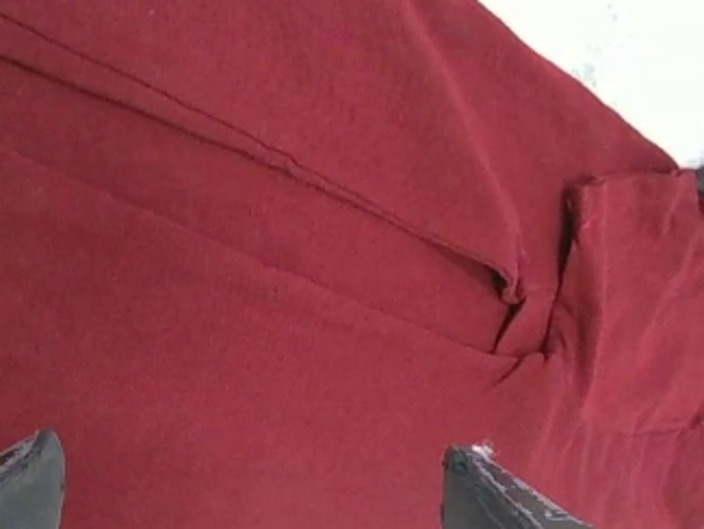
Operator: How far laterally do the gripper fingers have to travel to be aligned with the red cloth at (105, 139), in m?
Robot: Left by 0.053 m
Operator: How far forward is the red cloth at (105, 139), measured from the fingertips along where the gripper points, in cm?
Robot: 14.5 cm
